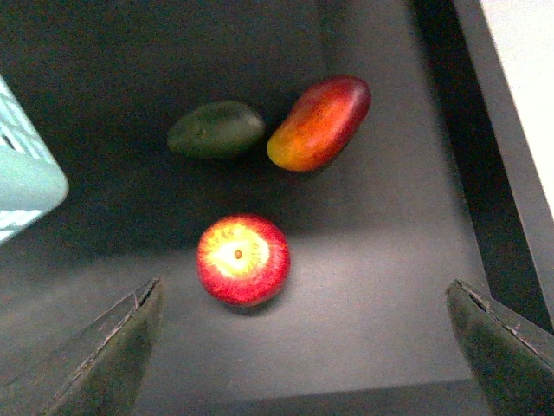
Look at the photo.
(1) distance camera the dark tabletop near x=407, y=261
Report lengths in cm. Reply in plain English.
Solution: The dark tabletop near x=407, y=261 sits 33.7 centimeters from the camera.
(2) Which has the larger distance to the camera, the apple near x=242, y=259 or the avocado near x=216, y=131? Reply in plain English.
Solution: Between the apple near x=242, y=259 and the avocado near x=216, y=131, the object deeper in the scene is the avocado.
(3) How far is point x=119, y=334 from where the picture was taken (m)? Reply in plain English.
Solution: Point x=119, y=334 sits 0.075 meters from the camera.
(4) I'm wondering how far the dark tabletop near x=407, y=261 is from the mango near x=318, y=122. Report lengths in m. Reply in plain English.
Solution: In the real scene, the mango near x=318, y=122 and the dark tabletop near x=407, y=261 are separated by 0.160 meters, point to point.
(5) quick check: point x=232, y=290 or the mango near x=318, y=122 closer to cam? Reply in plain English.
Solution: Looking at point x=232, y=290 and the mango near x=318, y=122, what sits nearer the lens is point x=232, y=290.
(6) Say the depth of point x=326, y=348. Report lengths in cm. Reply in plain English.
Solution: The camera sees point x=326, y=348 at a depth of 31.6 centimeters.
